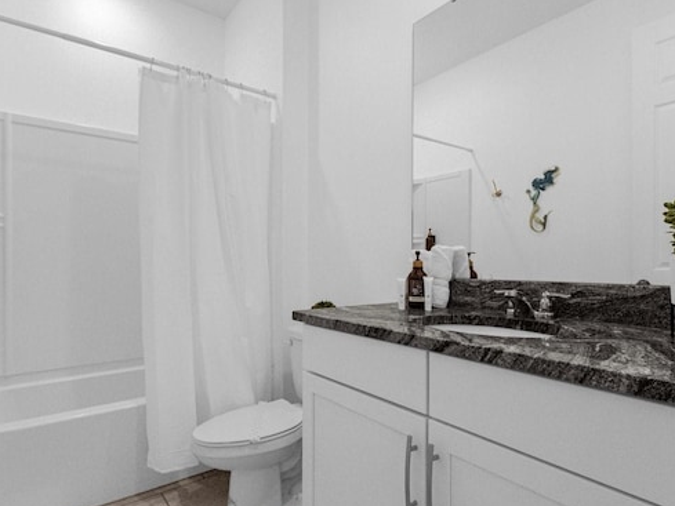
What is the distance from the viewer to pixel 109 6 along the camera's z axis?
270cm

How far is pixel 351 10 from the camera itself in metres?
2.11

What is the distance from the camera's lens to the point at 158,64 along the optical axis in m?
1.95

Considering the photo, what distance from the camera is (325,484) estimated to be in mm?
1289

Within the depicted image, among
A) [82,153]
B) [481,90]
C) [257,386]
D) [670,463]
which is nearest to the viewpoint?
[670,463]

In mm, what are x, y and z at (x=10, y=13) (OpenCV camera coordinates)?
(-1795, -1317, 2406)

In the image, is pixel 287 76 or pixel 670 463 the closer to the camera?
pixel 670 463

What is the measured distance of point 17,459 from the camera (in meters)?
1.63

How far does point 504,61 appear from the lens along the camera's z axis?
1451 mm

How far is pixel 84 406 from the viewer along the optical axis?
2405 mm

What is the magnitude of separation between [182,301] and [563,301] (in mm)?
1522

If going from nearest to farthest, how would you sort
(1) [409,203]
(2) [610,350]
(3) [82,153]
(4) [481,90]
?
1. (2) [610,350]
2. (4) [481,90]
3. (1) [409,203]
4. (3) [82,153]

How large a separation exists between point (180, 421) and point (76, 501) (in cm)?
51

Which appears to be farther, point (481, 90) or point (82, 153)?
point (82, 153)

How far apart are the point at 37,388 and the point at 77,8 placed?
221 cm

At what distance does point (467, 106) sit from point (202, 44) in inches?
89.6

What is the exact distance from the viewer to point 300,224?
2.37 m

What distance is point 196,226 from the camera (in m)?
1.98

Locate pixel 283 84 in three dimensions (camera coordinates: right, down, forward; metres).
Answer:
(-0.29, -0.91, 2.33)

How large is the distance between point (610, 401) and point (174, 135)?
6.33 feet

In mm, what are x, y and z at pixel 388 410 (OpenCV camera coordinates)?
(133, 409, 1078)

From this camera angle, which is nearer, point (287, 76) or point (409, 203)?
point (409, 203)

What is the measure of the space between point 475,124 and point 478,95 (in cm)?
10
